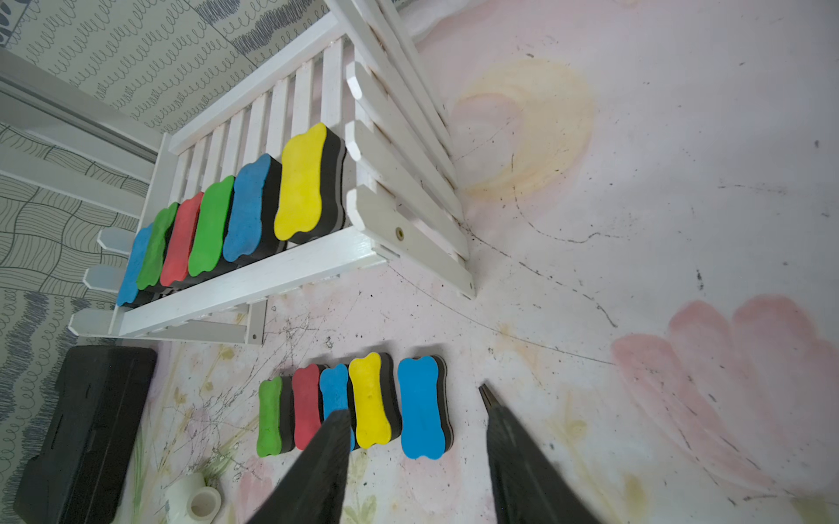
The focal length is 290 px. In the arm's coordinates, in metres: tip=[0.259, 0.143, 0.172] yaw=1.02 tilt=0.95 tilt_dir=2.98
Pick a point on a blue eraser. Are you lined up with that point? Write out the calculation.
Blue eraser: at (426, 428)
Where the gripper would land if lowered vertically: (513, 402)
Error right in the image ≈ -0.066 m
Error up in the image ≈ -0.019 m
Image right, in the arm's axes = (cos(yaw), sin(yaw)) = (cos(1.02), sin(1.02)) = (0.523, 0.852)
Image up, in the arm's axes = (-sin(yaw), cos(yaw)) = (-0.852, 0.523)
Move = error right * image right + error up * image up = -0.066 * (0.523, 0.852) + (-0.019) * (-0.852, 0.523) = (-0.018, -0.066) m
Target = tip + move = (0.259, 0.143) + (-0.018, -0.066) = (0.241, 0.077) m
Distance to move = sqrt((-0.018)^2 + (-0.066)^2) = 0.068 m
Lined up (within 0.02 m)? 0.068 >= 0.02, so no
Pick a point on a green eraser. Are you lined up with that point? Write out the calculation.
Green eraser: at (275, 441)
Where the gripper would land if lowered vertically: (513, 402)
Error right in the image ≈ -0.238 m
Error up in the image ≈ -0.041 m
Image right, in the arm's axes = (cos(yaw), sin(yaw)) = (cos(1.02), sin(1.02)) = (0.523, 0.852)
Image up, in the arm's axes = (-sin(yaw), cos(yaw)) = (-0.852, 0.523)
Move = error right * image right + error up * image up = -0.238 * (0.523, 0.852) + (-0.041) * (-0.852, 0.523) = (-0.090, -0.224) m
Target = tip + move = (0.259, 0.143) + (-0.090, -0.224) = (0.169, -0.081) m
Distance to move = sqrt((-0.090)^2 + (-0.224)^2) = 0.241 m
Lined up (within 0.02 m)? 0.241 >= 0.02, so no
